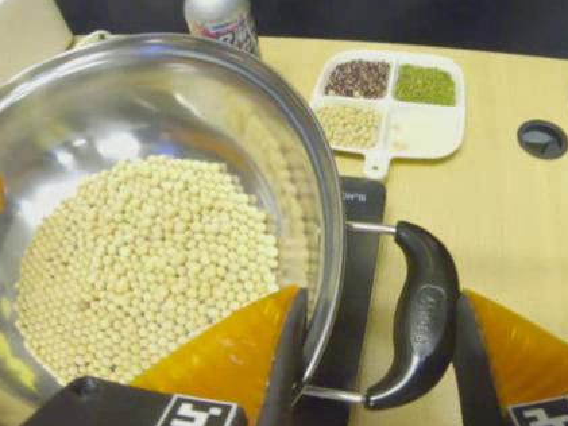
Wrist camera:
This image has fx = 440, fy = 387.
Prompt: which is deeper the spot at pixel (505, 92) or the spot at pixel (47, 274)
Response: spot at pixel (505, 92)

Prompt: Which sits closer to the camera, the spot at pixel (223, 39) or the spot at pixel (483, 407), in this frame?
Response: spot at pixel (483, 407)

Prompt: Let me know the depth of the spot at pixel (251, 410). I need it in cm.
Response: 8.6

Prompt: quick q: the spot at pixel (116, 316) farther from cam than the spot at pixel (383, 351)?
Response: no

Prompt: Measure how far the spot at pixel (483, 407) and the spot at pixel (223, 39) are from each other. I need it in cm.
Response: 38.8

